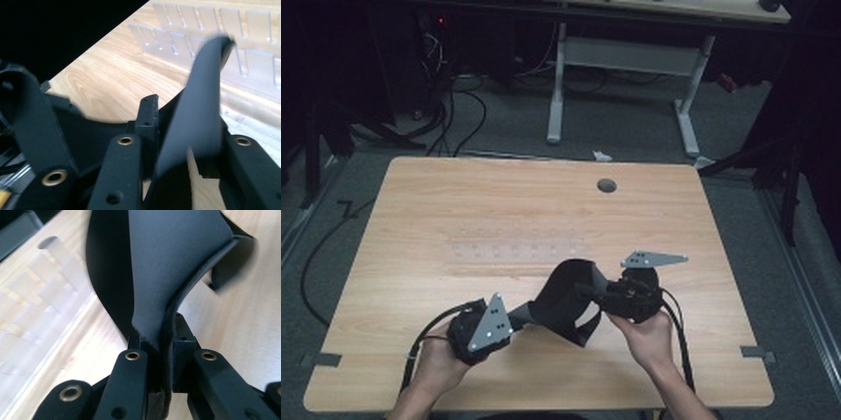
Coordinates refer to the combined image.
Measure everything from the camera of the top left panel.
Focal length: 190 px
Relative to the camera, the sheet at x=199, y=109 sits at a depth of 0.080 m.
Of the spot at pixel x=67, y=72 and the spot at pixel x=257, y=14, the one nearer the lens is the spot at pixel x=257, y=14.
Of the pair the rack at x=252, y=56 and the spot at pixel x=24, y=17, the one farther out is the spot at pixel x=24, y=17.
